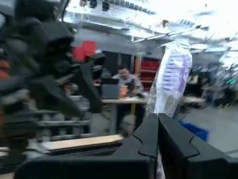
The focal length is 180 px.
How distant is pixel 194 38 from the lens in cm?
475.3

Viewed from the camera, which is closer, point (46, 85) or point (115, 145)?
point (46, 85)

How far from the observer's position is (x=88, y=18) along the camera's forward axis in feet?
13.627

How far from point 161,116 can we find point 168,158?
2.5 cm

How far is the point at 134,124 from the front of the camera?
246.4cm

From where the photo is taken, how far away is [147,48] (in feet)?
15.924

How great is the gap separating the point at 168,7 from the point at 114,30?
1.420m

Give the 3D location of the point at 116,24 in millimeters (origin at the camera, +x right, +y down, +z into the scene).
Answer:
(-41, -1562, 4353)

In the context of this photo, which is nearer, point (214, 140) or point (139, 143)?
point (139, 143)

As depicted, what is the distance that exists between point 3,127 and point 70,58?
0.322 meters

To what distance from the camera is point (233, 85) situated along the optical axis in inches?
172.15

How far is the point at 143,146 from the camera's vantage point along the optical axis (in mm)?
64

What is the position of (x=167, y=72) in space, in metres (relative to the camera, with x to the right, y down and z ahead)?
(0.036, -0.013, 0.128)

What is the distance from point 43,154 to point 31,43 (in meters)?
0.389

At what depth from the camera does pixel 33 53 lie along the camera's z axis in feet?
1.001

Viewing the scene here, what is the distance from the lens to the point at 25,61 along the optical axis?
12.14 inches

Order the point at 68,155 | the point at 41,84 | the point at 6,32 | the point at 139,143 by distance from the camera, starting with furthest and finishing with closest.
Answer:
the point at 68,155, the point at 6,32, the point at 41,84, the point at 139,143

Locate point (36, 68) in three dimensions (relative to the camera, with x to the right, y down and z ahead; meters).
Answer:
(-0.127, -0.033, 0.295)

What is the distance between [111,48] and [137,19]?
966mm

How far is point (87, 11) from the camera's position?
4.009m

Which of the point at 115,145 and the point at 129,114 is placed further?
the point at 129,114

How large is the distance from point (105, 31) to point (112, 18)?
32.9 cm

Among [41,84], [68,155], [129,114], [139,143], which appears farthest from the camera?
[129,114]
